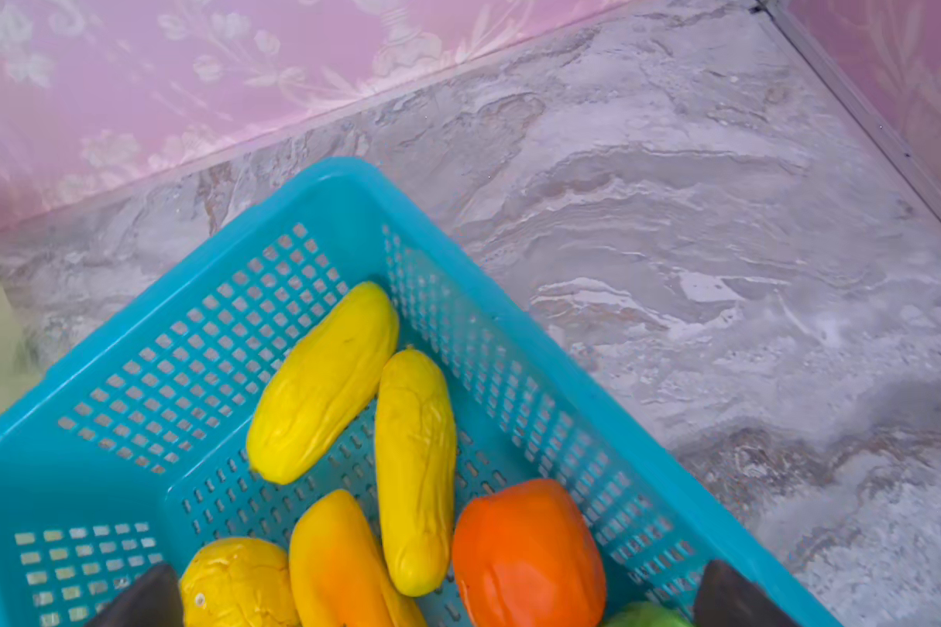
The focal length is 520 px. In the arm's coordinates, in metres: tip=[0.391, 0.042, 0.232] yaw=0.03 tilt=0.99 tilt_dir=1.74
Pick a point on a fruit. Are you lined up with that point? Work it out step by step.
Fruit: at (370, 614)
Going straight down, the gripper lands at: (501, 597)
Error right in the image ≈ -0.064 m
Error up in the image ≈ -0.006 m
Image right, in the arm's axes = (cos(yaw), sin(yaw)) = (cos(0.03), sin(0.03)) = (1.000, 0.030)
Image up, in the arm's axes = (-sin(yaw), cos(yaw)) = (-0.030, 1.000)
Move = error right × image right + error up × image up = -0.064 × (1.000, 0.030) + (-0.006) × (-0.030, 1.000) = (-0.064, -0.008) m
New position = tip + move = (0.391, 0.042) + (-0.064, -0.008) = (0.327, 0.034) m
Distance to move = √((-0.064)² + (-0.008)²) = 0.064 m
Lined up (within 0.02 m)? 0.064 ≥ 0.02, so no
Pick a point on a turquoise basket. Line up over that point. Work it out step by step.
Turquoise basket: at (202, 291)
Going straight down, the gripper lands at: (501, 597)
Error right in the image ≈ -0.153 m
Error up in the image ≈ 0.142 m
Image right, in the arm's axes = (cos(yaw), sin(yaw)) = (cos(0.03), sin(0.03)) = (1.000, 0.030)
Image up, in the arm's axes = (-sin(yaw), cos(yaw)) = (-0.030, 1.000)
Move = error right × image right + error up × image up = -0.153 × (1.000, 0.030) + 0.142 × (-0.030, 1.000) = (-0.157, 0.137) m
New position = tip + move = (0.391, 0.042) + (-0.157, 0.137) = (0.234, 0.179) m
Distance to move = √((-0.157)² + 0.137²) = 0.208 m
Already lined up (within 0.02 m)? 0.208 ≥ 0.02, so no
